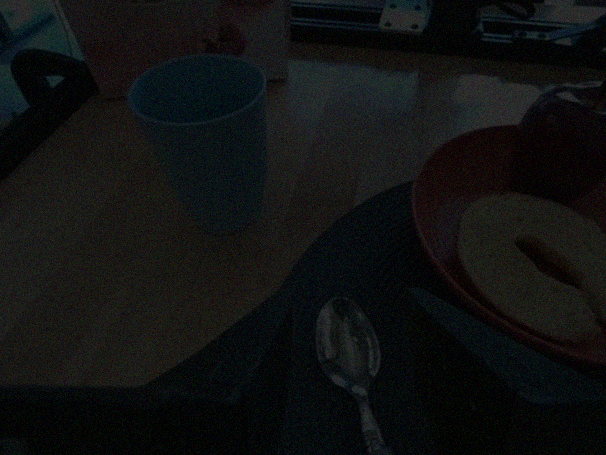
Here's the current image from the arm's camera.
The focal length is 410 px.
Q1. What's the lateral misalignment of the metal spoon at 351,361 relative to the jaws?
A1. 0.011 meters to the right

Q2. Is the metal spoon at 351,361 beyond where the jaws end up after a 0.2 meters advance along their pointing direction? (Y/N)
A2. N

